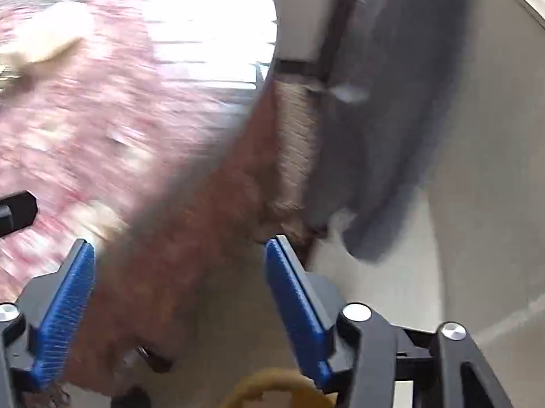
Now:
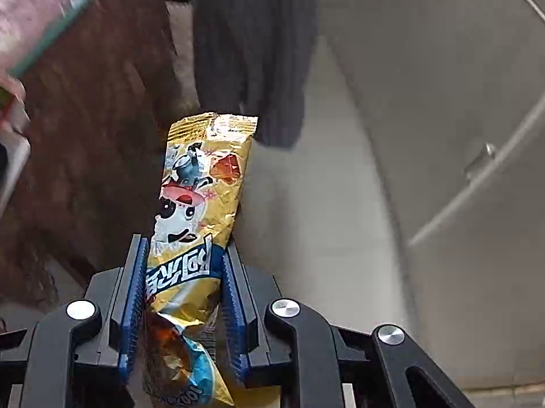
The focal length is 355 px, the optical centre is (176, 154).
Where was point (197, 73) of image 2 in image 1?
[310, 181]
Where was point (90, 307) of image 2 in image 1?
on the gripper
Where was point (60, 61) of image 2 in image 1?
[197, 191]
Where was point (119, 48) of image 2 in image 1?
[245, 161]
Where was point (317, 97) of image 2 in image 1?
hidden
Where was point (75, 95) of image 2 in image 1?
[203, 221]
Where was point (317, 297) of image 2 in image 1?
hidden
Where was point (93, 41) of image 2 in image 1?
[227, 162]
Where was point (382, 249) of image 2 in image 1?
hidden
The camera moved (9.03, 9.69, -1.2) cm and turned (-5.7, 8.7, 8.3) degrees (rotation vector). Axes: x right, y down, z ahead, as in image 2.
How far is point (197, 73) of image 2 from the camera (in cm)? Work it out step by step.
Same point in image 1: (310, 181)
Lens distortion: too large to triangulate
Estimated depth ≈ 56.0 cm
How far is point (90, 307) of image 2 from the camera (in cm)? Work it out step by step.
Same point in image 1: it moves with the camera, so can't triangulate
Estimated depth ≈ 7.8 cm
